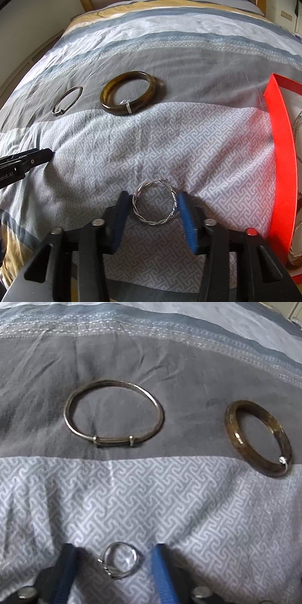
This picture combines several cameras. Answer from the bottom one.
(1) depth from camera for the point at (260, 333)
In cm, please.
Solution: 42.3 cm.
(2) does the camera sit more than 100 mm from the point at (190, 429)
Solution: Yes.
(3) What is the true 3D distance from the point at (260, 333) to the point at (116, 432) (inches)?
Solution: 18.6 in.
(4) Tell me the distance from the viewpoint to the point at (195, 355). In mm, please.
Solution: 237 mm.
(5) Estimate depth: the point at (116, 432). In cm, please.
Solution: 14.8 cm.
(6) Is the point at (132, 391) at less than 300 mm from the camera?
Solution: Yes.
